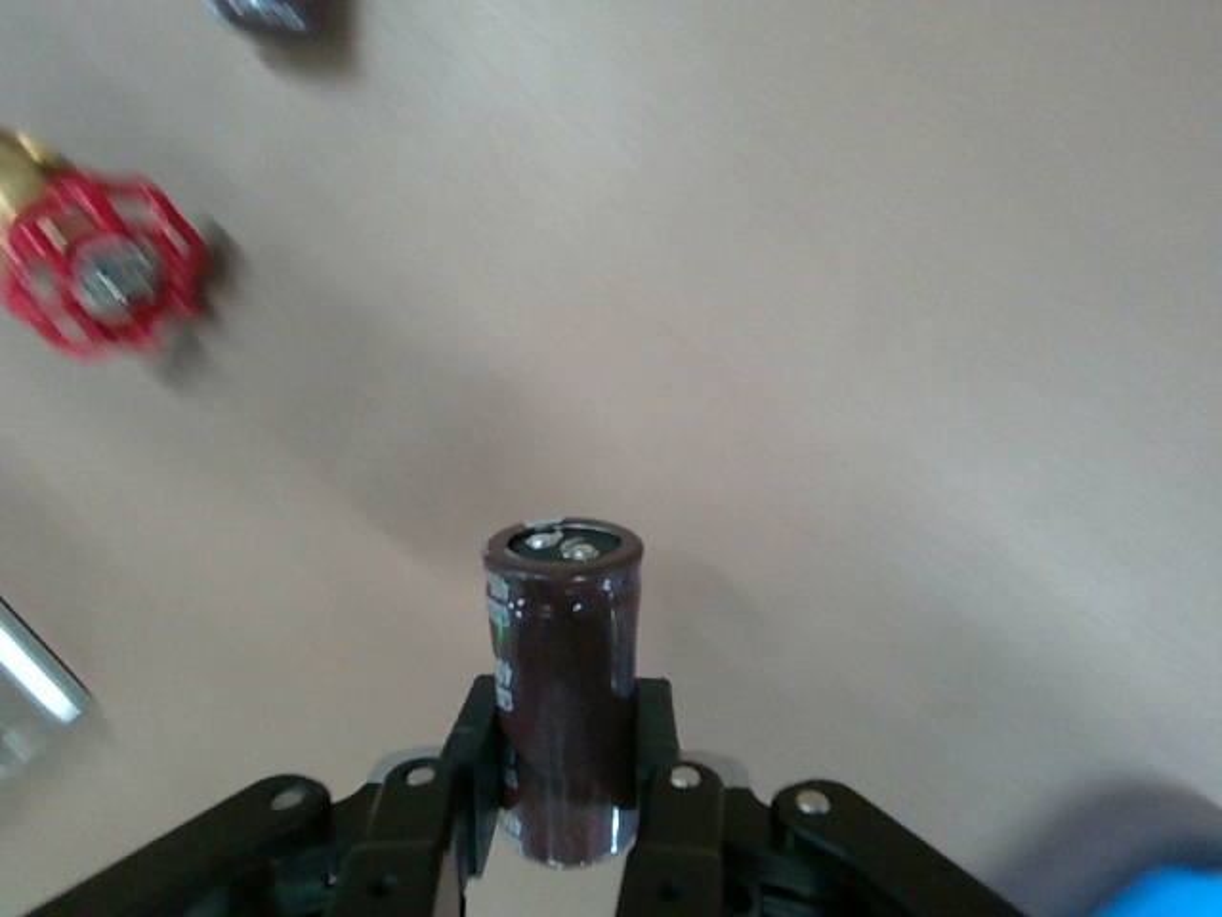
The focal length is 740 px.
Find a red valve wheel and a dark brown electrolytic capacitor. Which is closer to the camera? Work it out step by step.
Red valve wheel: pixel (94, 268), depth ≈ 18.6 cm
Dark brown electrolytic capacitor: pixel (562, 688), depth ≈ 13.3 cm
Depths: 13.3 < 18.6
Closer: dark brown electrolytic capacitor
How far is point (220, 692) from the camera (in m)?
0.255
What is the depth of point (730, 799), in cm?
12.2
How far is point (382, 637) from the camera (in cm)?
24.6
